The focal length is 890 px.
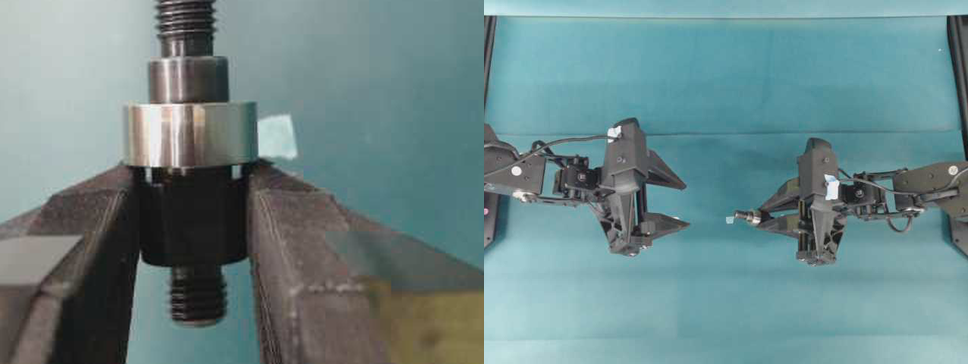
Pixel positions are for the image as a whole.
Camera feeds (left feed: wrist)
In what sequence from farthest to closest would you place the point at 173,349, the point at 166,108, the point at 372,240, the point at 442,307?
the point at 173,349, the point at 166,108, the point at 372,240, the point at 442,307

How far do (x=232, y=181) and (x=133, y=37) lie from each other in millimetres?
91

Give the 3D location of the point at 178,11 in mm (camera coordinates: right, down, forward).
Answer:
(-11, -28, 148)

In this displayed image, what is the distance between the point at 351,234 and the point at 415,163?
120 millimetres

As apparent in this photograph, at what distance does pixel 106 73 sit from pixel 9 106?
0.087 ft

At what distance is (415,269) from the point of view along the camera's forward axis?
0.087 metres

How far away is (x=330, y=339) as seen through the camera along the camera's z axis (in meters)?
0.074

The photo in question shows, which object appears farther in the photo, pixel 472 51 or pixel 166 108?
pixel 472 51

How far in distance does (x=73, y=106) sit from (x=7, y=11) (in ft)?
0.105

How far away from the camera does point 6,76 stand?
23.0cm

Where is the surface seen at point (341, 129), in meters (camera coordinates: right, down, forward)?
(0.025, -0.013, 0.222)

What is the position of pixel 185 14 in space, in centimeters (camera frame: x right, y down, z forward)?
(-0.9, -2.8, 14.8)

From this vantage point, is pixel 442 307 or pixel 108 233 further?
pixel 108 233

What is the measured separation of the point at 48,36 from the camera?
0.230m

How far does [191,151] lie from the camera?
0.471ft

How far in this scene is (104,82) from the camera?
0.227 metres

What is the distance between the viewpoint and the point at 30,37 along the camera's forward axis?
0.230 m

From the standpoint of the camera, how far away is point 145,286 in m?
0.217

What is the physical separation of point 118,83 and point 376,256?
0.479 feet

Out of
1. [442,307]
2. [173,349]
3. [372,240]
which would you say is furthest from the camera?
[173,349]

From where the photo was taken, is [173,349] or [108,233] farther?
[173,349]

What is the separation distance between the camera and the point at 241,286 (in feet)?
0.711
